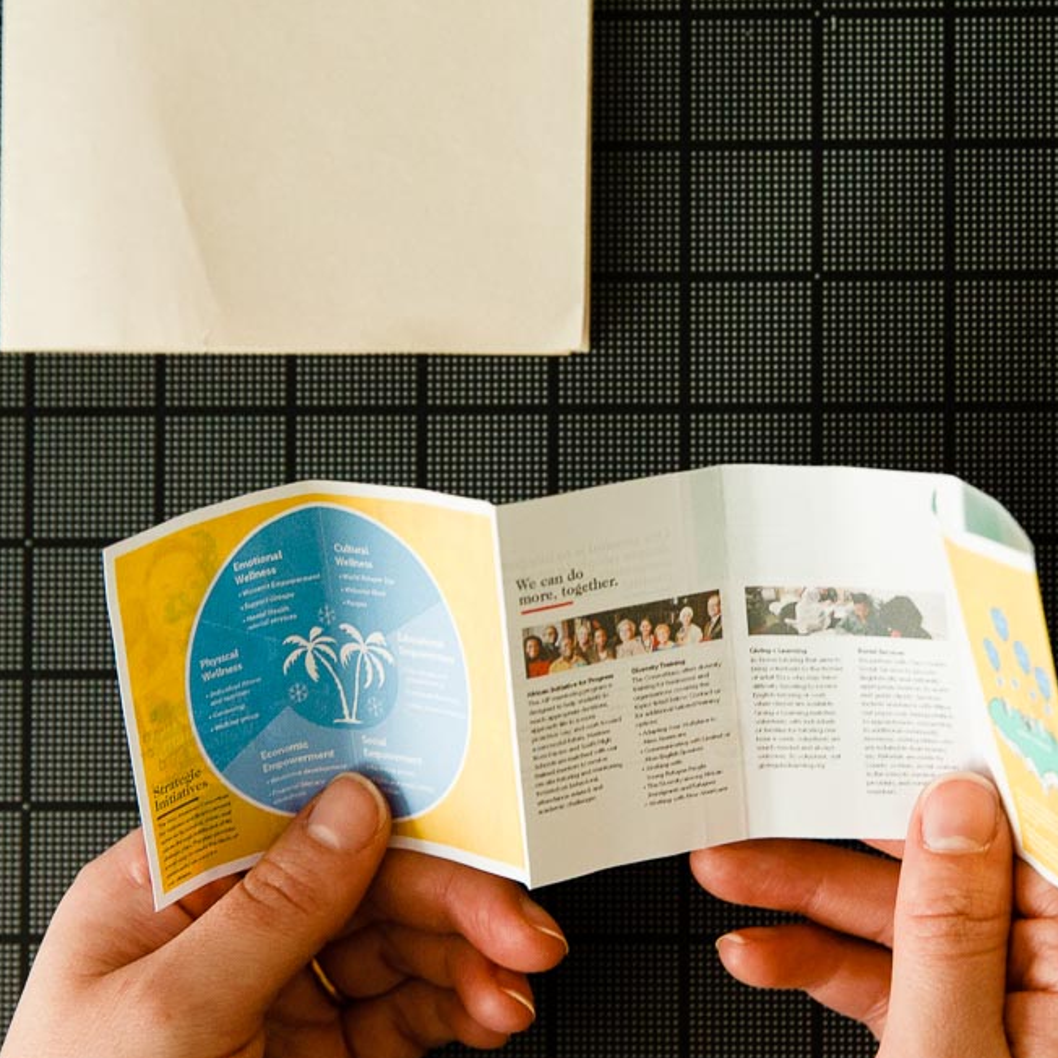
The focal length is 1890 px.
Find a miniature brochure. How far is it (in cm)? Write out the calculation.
Location: (588, 670)
Edge pixels: (124, 670), (1050, 662)
Size in the image = sqrt((1050 - 124)^2 + (670 - 662)^2) = 926 px
Actual size ≈ 16.4 cm
Depth = focal length * actual size / size in the image = 1890 * 16.4 / 926 = 33.5 cm
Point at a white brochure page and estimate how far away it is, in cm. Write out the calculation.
Location: (622, 672)
Edge pixels: (617, 485), (627, 859)
Size in the image = sqrt((627 - 617)^2 + (859 - 485)^2) = 374 px
Actual size ≈ 6.6 cm
Depth = focal length * actual size / size in the image = 1890 * 6.6 / 374 = 33.4 cm
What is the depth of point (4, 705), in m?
0.363
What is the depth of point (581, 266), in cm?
35.9
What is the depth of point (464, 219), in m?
0.358
